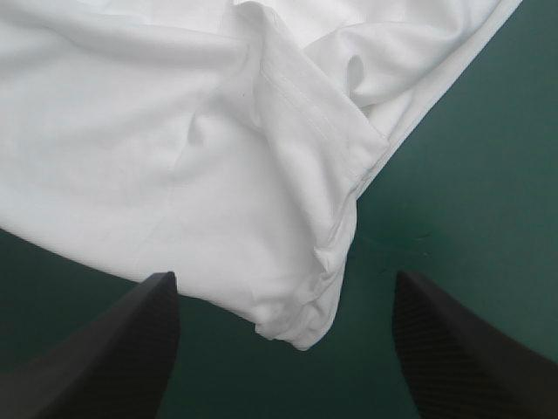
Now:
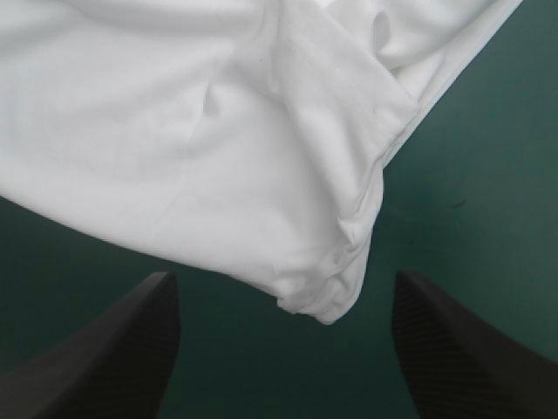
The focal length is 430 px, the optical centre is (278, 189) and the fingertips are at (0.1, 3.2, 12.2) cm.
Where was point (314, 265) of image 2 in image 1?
[291, 292]
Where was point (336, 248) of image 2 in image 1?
[311, 276]
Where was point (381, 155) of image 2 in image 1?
[354, 188]
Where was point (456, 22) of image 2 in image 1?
[423, 65]
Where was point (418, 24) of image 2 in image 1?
[389, 66]
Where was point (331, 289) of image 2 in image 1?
[307, 315]
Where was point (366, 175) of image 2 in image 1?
[340, 207]
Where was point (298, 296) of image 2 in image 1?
[275, 322]
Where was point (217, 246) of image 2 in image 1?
[198, 273]
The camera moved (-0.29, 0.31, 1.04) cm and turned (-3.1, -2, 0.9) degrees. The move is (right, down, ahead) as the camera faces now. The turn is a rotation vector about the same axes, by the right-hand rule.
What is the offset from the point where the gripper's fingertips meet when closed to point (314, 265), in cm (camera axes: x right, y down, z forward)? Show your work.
In image 1: (291, 292)
Lens distortion: small
Without the rotation = (291, 292) rotated by (3.1, 2, -0.9) degrees = (307, 268)
Disparity in x = 307 - 314 = -7 px, too small to triangulate
Estimated depth ≈ 23.1 cm
Right of the camera = (x - centre x) · depth / focal length = (314 - 278) · 23.1 / 430 = 1.9 cm
Down from the camera = (y - centre y) · depth / focal length = (265 - 189) · 23.1 / 430 = 4.1 cm
From the fingertips = (right, down, depth) - fingertips = (1.9, 4.1, 23.1) - (0.1, 3.2, 12.2) = (1.8, 0.9, 10.9) cm
Between the fingers? no
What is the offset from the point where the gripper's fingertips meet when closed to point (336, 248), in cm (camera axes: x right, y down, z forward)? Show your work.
In image 1: (311, 276)
Lens distortion: small
Without the rotation = (311, 276) rotated by (3.1, 2, -0.9) degrees = (327, 252)
Disparity in x = 327 - 336 = -9 px, too small to triangulate
Estimated depth ≈ 22.1 cm
Right of the camera = (x - centre x) · depth / focal length = (336 - 278) · 22.1 / 430 = 3.0 cm
Down from the camera = (y - centre y) · depth / focal length = (248 - 189) · 22.1 / 430 = 3.0 cm
From the fingertips = (right, down, depth) - fingertips = (3.0, 3.0, 22.1) - (0.1, 3.2, 12.2) = (2.9, -0.2, 9.9) cm
Between the fingers? no
